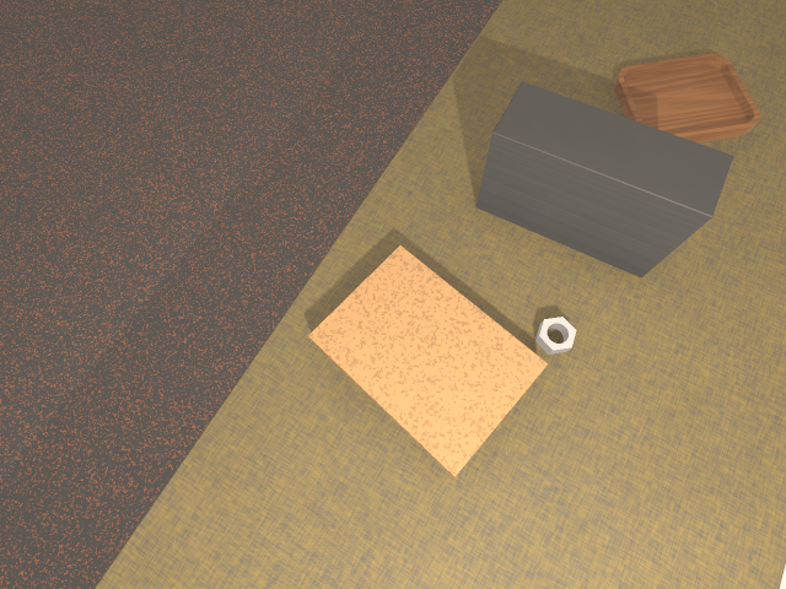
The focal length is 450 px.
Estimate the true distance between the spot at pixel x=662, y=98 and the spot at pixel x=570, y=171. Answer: approximately 27.5 cm
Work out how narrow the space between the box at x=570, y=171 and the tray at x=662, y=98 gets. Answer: approximately 10.0 cm
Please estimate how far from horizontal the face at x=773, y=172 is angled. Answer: approximately 0 degrees
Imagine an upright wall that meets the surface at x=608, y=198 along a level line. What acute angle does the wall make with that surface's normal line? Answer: approximately 90 degrees
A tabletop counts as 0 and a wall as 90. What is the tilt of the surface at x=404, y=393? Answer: approximately 0 degrees
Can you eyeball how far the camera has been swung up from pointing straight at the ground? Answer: approximately 22 degrees
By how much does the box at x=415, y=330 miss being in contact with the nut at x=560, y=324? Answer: approximately 1.9 cm
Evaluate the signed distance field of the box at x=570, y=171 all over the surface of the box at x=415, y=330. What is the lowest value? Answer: approximately 10.4 cm
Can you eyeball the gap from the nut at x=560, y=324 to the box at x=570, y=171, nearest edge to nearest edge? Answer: approximately 8.6 cm
